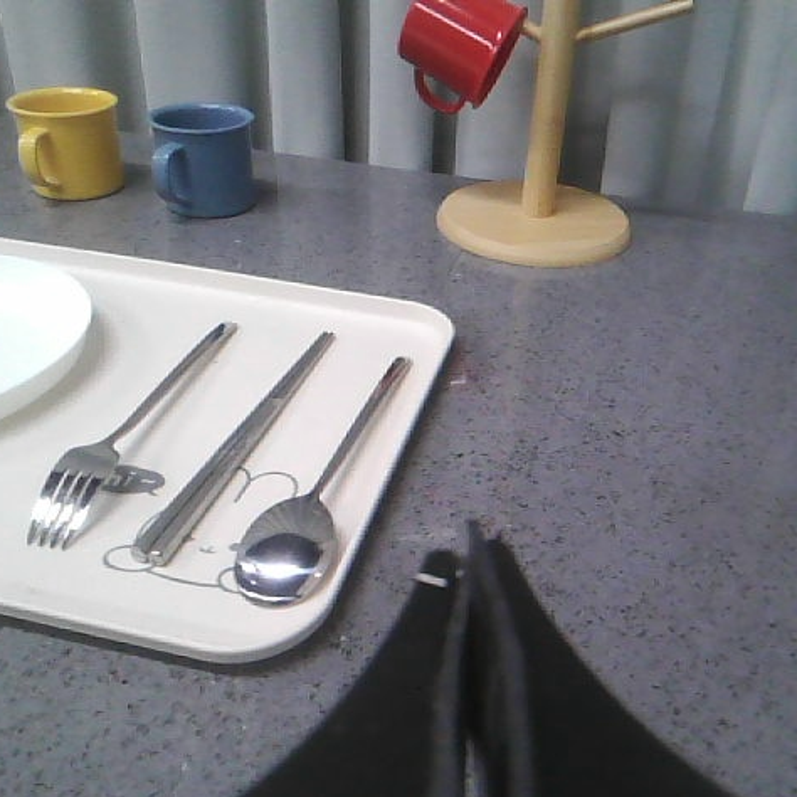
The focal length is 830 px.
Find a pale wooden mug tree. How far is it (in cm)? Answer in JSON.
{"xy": [533, 222], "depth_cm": 62.0}
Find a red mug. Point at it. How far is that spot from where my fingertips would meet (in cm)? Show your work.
Where the fingertips would meet: at (476, 611), depth ≈ 11.7 cm
Red mug: at (458, 42), depth ≈ 55.7 cm
Forward = object depth - fingertip depth = 55.7 - 11.7 = 44.0 cm
Right of the fingertips ≈ -0.1 cm
Down from the fingertips ≈ -26.0 cm
Distance = √(forward² + right² + down²) = √(44.0² + (-0.1)² + (-26.0)²) = 51.1 cm
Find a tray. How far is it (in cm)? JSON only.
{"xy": [182, 609], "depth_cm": 30.9}
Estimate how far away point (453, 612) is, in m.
0.093
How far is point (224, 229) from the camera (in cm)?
60.7
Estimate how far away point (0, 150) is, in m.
0.716
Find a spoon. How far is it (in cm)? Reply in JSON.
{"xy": [286, 554], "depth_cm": 32.2}
